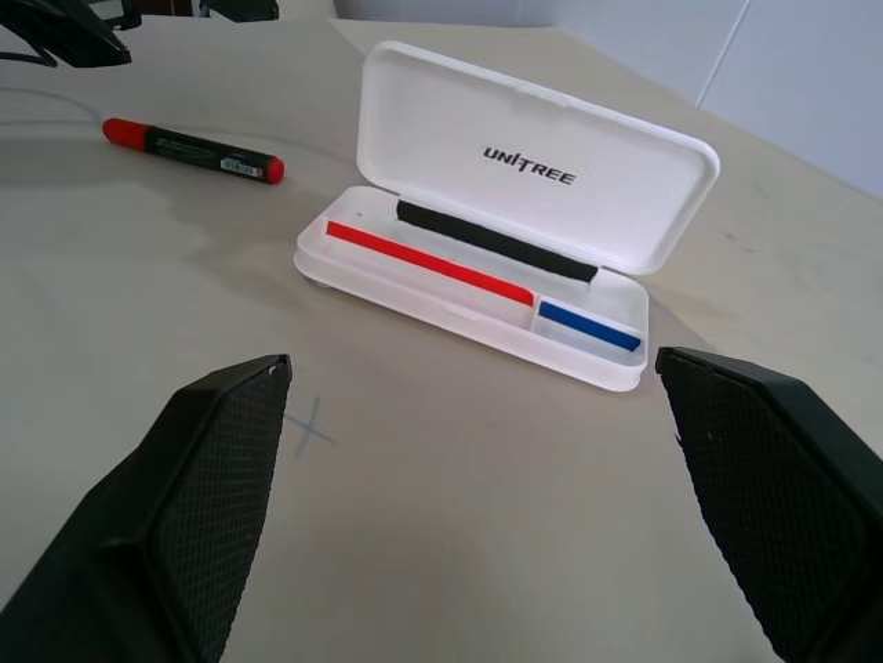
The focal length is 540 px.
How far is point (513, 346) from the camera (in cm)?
28.6
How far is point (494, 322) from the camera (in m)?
0.284
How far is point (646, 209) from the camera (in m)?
0.291
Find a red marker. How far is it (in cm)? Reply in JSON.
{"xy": [167, 144], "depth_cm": 36.1}
